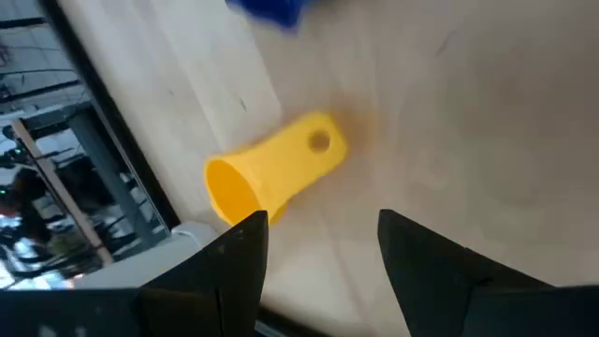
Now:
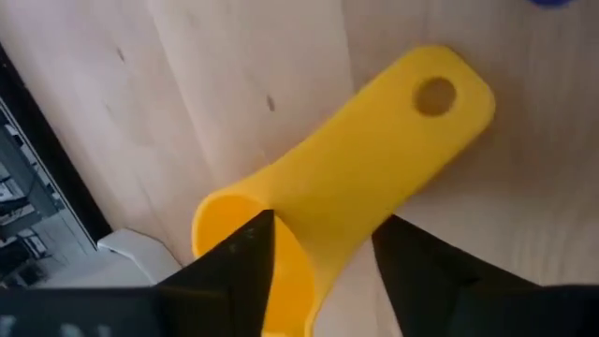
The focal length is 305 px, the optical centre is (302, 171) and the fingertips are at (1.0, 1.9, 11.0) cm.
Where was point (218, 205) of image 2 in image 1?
[217, 166]
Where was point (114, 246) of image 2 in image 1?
[180, 229]
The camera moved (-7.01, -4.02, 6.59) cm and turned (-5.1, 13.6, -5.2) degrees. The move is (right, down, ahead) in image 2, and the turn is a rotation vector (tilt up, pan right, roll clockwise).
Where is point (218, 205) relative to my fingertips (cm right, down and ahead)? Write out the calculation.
Same point in image 1: (217, 166)
Lens distortion: small
Without the rotation = (217, 166) rotated by (5.1, -13.6, 5.2) degrees = (133, 125)
Shift in x = 133 - 218 = -85 px
Pixels from centre = 133 - 302 = -169 px
Depth = (focal length · move right - pixels from centre · move ahead) / shift = (305 · (-7.01) - (-169) · 6.59) / (-85) = (-2138.05 - (-1113.71)) / (-85) = -1024.34 / (-85) = 12.1 cm
Right of the camera = (x - centre x) · depth / focal length = (218 - 302) · 12.1 / 305 = -3.3 cm
Down from the camera = (y - centre y) · depth / focal length = (205 - 171) · 12.1 / 305 = 1.3 cm
From the fingertips = (right, down, depth) - fingertips = (-3.3, 1.3, 12.1) - (1.0, 1.9, 11.0) = (-4.3, -0.6, 1.1) cm
Between the fingers? maybe
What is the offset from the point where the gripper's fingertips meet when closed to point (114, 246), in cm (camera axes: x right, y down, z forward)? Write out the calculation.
Same point in image 1: (180, 229)
Lens distortion: small
Without the rotation = (180, 229) rotated by (5.1, -13.6, 5.2) degrees = (83, 191)
Shift in y = 191 - 246 = -55 px
Pixels from centre = 191 - 171 = 20 px
Depth = (focal length · move down - pixels from centre · move ahead) / shift = (305 · (-4.02) - 20 · 6.59) / (-55) = (-1226.1 - 131.8) / (-55) = -1357.9 / (-55) = 24.7 cm
Right of the camera ≈ -15.4 cm
Down from the camera ≈ 6.2 cm
From the fingertips = (right, down, depth) - fingertips = (-15.4, 6.2, 24.7) - (1.0, 1.9, 11.0) = (-16.4, 4.3, 13.7) cm
Between the fingers? no
